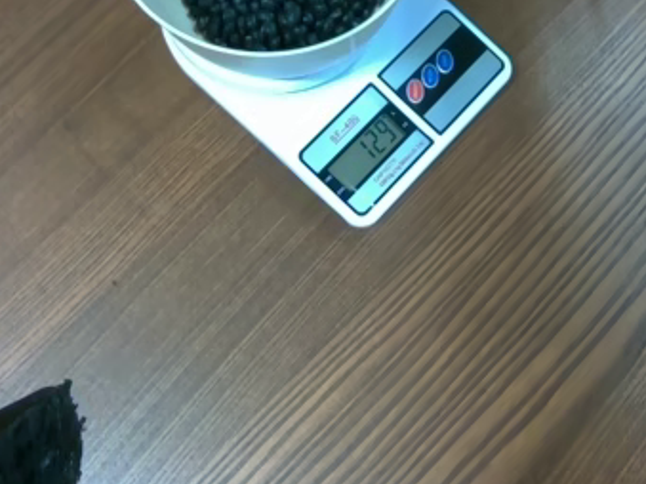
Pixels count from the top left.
Camera distance of pixel (582, 202) (cm)?

Pixel (582, 202) is at a depth of 38.8cm.

What's the depth to pixel (16, 481) (cm)?

The z-distance from the camera to pixel (16, 481) is 8.6cm.

Report the point-to-point distance between pixel (16, 481) and pixel (456, 305). In cm, please.

The vector from pixel (16, 481) to pixel (456, 305) has a length of 31.8cm.

Taking depth into account, what's the distance between pixel (399, 281) and pixel (603, 258) (cm)?

The segment joining pixel (399, 281) and pixel (603, 258) has a length of 13.2cm.

How far is pixel (456, 305) from me, looking through this camera (cm)?

The depth of pixel (456, 305) is 38.0cm.

Compute the depth of pixel (406, 143) in camera coordinates. In cm, please.

The distance from the camera to pixel (406, 143) is 37.9cm.

I'd like the distance from the camera to pixel (603, 258). In cm, please.

The photo places pixel (603, 258) at a depth of 38.1cm.

